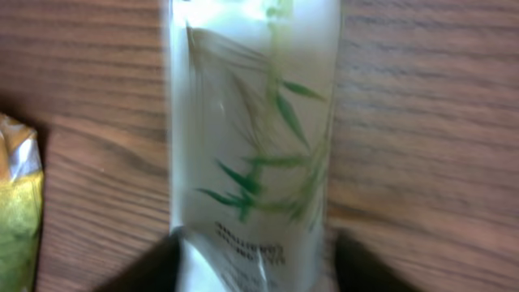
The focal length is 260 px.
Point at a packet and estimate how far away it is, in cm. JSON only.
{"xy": [253, 55], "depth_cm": 9.5}
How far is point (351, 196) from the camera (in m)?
0.108
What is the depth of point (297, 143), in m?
0.099
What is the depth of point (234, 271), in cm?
10.4
